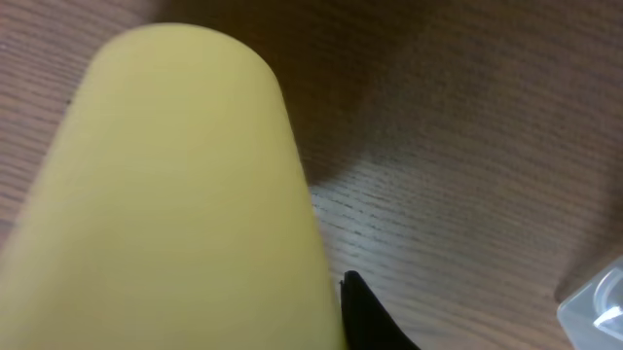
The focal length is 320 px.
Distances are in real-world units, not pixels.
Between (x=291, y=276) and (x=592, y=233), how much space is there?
0.484 ft

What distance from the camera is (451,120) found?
4.73 inches

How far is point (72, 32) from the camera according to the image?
115 mm

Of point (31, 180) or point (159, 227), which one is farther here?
point (31, 180)

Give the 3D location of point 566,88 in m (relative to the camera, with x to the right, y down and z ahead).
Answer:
(0.090, -0.031, 0.112)

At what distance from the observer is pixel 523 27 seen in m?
0.104

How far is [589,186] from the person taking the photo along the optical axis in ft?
0.423

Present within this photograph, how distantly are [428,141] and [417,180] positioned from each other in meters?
0.018

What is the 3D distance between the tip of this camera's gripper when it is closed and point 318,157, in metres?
0.055

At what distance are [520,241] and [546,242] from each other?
12mm

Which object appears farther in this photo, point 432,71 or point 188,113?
point 432,71

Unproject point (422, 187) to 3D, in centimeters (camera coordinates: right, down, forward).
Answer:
(4.6, 0.5, 13.5)

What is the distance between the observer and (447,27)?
0.106m

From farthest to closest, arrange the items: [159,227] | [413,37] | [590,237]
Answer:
1. [590,237]
2. [413,37]
3. [159,227]

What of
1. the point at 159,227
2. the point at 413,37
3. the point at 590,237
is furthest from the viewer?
the point at 590,237

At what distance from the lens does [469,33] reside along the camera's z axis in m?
0.106

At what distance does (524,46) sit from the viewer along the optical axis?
4.19 inches

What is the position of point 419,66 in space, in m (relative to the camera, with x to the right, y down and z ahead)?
(0.037, -0.039, 0.112)

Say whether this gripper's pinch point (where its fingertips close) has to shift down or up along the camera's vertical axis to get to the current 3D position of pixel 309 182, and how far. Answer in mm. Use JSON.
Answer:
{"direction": "up", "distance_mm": 31}

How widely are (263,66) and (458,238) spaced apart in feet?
0.374

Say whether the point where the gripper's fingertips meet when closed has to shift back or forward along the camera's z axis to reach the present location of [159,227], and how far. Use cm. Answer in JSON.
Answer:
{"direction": "back", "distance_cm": 3.6}

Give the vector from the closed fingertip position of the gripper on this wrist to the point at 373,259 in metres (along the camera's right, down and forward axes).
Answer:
(0.030, 0.007, 0.060)

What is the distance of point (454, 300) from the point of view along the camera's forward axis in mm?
165

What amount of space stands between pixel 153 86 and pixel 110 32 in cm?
5.4

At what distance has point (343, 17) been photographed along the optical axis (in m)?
0.106

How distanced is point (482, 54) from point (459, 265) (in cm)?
9.8

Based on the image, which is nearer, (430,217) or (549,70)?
(549,70)
